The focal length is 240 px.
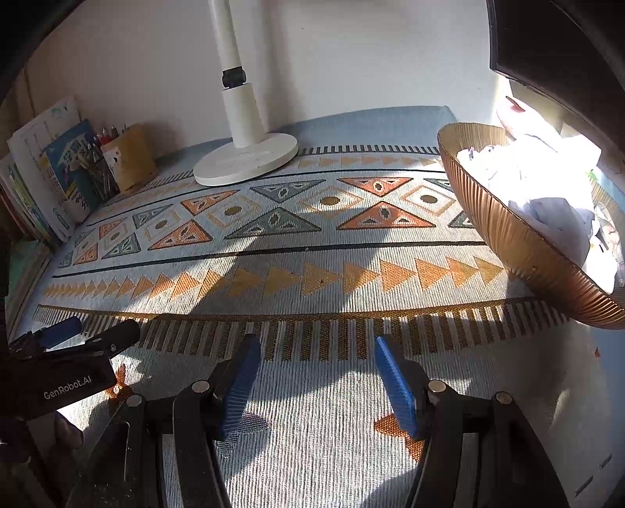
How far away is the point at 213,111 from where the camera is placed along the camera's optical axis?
0.330 m

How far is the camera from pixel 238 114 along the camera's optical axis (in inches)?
10.81

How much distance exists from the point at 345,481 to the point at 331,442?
2.3cm

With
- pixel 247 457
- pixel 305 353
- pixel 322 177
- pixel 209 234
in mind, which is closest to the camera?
pixel 247 457

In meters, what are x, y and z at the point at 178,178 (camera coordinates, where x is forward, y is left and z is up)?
(0.327, 0.226, 0.163)

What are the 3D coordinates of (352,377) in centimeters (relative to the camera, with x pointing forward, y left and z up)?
(11.9, -2.0, -5.3)

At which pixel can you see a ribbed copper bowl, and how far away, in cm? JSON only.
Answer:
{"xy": [519, 242], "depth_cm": 9.0}

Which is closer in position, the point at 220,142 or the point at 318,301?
the point at 318,301

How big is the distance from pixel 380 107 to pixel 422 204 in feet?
0.802

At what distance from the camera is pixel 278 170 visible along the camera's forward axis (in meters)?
0.279

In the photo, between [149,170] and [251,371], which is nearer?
[251,371]

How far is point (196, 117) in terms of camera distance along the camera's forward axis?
33.5 centimetres

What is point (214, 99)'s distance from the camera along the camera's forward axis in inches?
12.28

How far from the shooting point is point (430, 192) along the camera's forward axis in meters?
0.222

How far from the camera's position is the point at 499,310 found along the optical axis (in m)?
0.129

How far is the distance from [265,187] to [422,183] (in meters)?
0.176

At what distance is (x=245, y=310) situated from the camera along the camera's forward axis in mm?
154

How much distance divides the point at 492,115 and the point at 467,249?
370 millimetres
